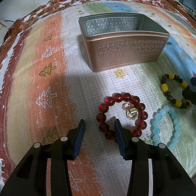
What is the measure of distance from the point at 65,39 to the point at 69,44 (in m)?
0.033

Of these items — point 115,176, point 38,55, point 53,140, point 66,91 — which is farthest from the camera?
point 38,55

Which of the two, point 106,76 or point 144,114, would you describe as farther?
point 106,76

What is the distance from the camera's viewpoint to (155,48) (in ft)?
0.394

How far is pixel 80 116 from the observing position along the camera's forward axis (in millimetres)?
125

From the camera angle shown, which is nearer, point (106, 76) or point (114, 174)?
point (114, 174)

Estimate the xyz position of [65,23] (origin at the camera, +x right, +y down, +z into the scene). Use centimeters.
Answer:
(-11.7, -26.9, 23.7)

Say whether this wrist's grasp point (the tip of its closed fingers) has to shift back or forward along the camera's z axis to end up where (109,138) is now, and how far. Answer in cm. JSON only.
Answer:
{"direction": "back", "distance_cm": 2.0}

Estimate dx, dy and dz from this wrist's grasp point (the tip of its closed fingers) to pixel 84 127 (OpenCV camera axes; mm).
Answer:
(-19, 1, -15)

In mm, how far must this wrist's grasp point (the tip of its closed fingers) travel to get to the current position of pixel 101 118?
16

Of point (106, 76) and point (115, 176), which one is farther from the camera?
point (106, 76)

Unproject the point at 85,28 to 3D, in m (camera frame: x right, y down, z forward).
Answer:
(-0.026, -0.139, 0.145)

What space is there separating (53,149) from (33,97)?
0.418 feet

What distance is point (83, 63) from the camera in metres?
0.161

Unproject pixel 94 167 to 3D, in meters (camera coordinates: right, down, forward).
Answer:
(-0.005, 0.093, 0.100)

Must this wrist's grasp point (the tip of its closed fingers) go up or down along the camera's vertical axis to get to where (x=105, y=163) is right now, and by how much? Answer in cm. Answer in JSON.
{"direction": "down", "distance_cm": 5.1}

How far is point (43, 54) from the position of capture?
7.36 inches

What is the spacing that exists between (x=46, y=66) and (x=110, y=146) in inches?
7.59

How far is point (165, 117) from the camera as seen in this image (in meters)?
0.117

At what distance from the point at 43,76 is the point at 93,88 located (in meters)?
0.110

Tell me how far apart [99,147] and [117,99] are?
0.232ft

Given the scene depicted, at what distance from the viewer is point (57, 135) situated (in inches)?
4.58

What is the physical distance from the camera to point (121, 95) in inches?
5.01

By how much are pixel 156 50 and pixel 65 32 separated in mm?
241

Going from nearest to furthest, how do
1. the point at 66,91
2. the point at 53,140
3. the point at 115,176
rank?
the point at 115,176 → the point at 53,140 → the point at 66,91

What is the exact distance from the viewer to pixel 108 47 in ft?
0.348

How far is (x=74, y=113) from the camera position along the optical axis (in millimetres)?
127
